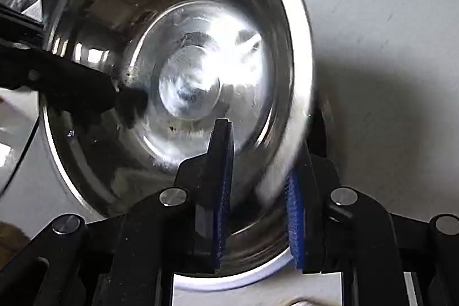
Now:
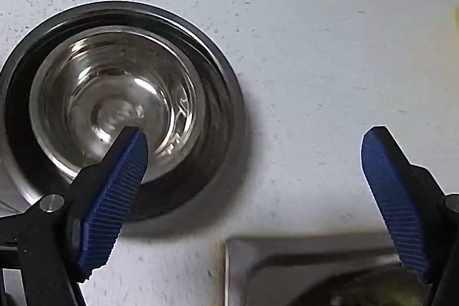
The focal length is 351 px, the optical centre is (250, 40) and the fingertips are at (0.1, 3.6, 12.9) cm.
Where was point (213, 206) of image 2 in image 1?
[295, 262]
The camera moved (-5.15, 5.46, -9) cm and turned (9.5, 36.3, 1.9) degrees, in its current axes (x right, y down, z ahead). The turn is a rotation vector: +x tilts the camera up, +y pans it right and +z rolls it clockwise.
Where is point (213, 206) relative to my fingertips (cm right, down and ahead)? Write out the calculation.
In image 1: (295, 262)
Lens distortion: too large to triangulate
Estimated depth ≈ 24.3 cm
Right of the camera ≈ -2.8 cm
Down from the camera ≈ 12.5 cm
From the fingertips = (right, down, depth) - fingertips = (-2.8, 12.5, 24.3) - (0.1, 3.6, 12.9) = (-2.9, 8.9, 11.4) cm
Would the fingertips close on that exact spot? no
